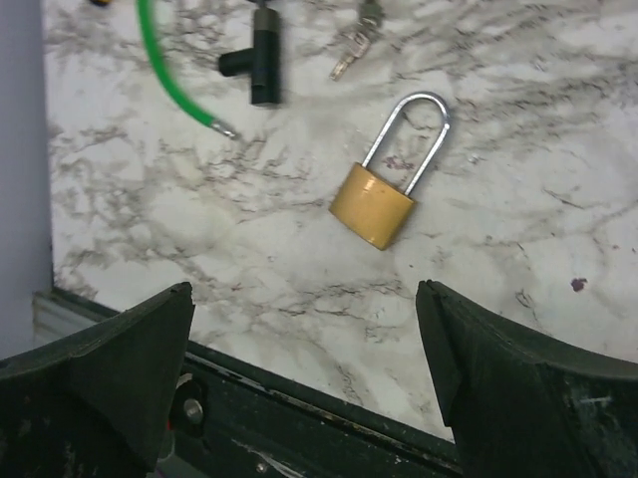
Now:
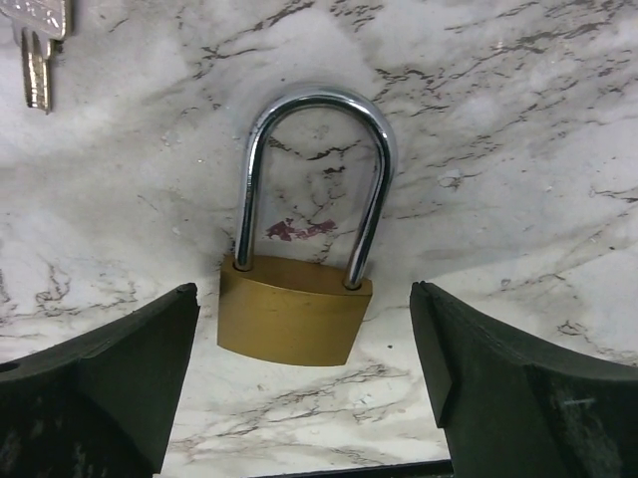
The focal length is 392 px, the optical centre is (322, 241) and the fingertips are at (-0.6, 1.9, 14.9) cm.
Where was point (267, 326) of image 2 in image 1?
[358, 200]
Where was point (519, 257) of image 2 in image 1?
[499, 221]
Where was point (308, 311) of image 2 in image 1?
[381, 197]
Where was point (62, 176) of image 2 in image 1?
[320, 107]
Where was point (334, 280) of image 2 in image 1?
[400, 191]
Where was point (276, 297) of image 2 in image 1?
[370, 181]
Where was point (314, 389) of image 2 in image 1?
[354, 288]
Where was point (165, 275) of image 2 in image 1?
[328, 169]
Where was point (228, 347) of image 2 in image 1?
[333, 211]
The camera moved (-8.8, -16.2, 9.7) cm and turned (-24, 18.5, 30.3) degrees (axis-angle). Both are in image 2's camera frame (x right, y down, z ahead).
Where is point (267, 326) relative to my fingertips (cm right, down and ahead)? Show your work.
In image 1: (358, 200)
Lens distortion: small
Corrected for the turn = (358, 200) rotated by (24, -18.5, -30.3) degrees = (149, 39)
Parallax in y = 39 − 326 = -287 px
Pixels from centre = 39 − 241 = -202 px
Depth = (focal length × move down − pixels from centre × move ahead) / parallax = (392 × (-16.2) − (-202) × 9.7) / (-287) = (-6350.4 − (-1959.4)) / (-287) = -4391 / (-287) = 15.3 cm
Right of the camera = (x − centre x) × depth / focal length = (267 − 322) × 15.3 / 392 = -2.1 cm
Down from the camera = (y − centre y) × depth / focal length = (326 − 241) × 15.3 / 392 = 3.3 cm
From the fingertips = (right, down, depth) − fingertips = (-2.1, 3.3, 15.3) − (-0.6, 1.9, 14.9) = (-1.5, 1.4, 0.4) cm
Is that point where the fingertips would close? maybe
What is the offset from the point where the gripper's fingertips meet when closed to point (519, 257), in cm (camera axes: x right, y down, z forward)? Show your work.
In image 1: (499, 221)
Lens distortion: small
Corrected for the turn = (499, 221) rotated by (24, -18.5, -30.3) degrees = (300, -6)
Parallax in y = -6 − 257 = -263 px
Pixels from centre = -6 − 241 = -247 px
Depth = (focal length × move down − pixels from centre × move ahead) / parallax = (392 × (-16.2) − (-247) × 9.7) / (-263) = (-6350.4 − (-2395.9)) / (-263) = -3954.5 / (-263) = 15.0 cm
Right of the camera = (x − centre x) × depth / focal length = (519 − 322) × 15.0 / 392 = 7.5 cm
Down from the camera = (y − centre y) × depth / focal length = (257 − 241) × 15.0 / 392 = 0.6 cm
From the fingertips = (right, down, depth) − fingertips = (7.5, 0.6, 15.0) − (-0.6, 1.9, 14.9) = (8.1, -1.3, 0.1) cm
Is that point where the fingertips would close? no
